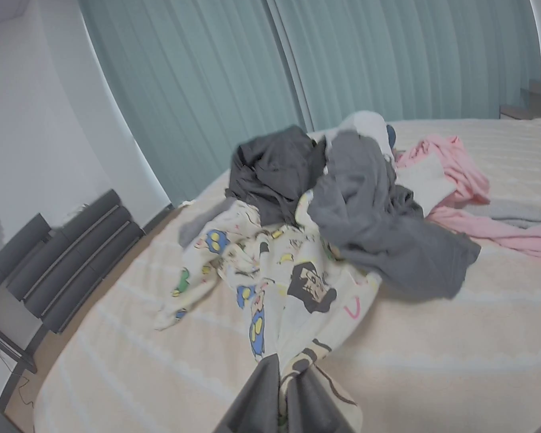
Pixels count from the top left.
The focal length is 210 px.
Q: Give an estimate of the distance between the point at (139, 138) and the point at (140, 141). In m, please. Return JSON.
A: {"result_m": 0.03}
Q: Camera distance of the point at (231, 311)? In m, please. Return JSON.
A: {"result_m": 0.25}
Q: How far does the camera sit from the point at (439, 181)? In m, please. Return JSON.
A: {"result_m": 0.26}
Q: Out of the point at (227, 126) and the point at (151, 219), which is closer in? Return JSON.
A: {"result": "point at (227, 126)"}
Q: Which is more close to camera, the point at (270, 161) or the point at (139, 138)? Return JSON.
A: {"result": "point at (270, 161)"}
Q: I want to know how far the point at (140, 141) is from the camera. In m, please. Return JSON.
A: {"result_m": 1.79}
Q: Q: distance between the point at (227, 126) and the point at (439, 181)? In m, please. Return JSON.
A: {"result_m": 1.53}
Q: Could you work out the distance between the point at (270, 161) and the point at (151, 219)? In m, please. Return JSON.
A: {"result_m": 1.99}
